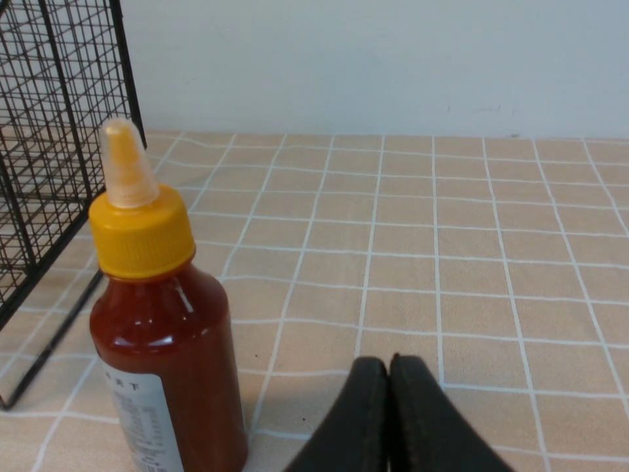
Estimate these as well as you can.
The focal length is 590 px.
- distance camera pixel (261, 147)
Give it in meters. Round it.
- approximately 0.58 m
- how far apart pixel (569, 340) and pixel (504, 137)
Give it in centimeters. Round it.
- approximately 29 cm
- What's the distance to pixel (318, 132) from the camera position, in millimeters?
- approximately 612 mm
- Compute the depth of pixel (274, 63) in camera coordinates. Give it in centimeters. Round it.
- approximately 58 cm
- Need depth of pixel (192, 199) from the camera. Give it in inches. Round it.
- approximately 20 in
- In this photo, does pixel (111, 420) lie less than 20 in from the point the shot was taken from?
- yes
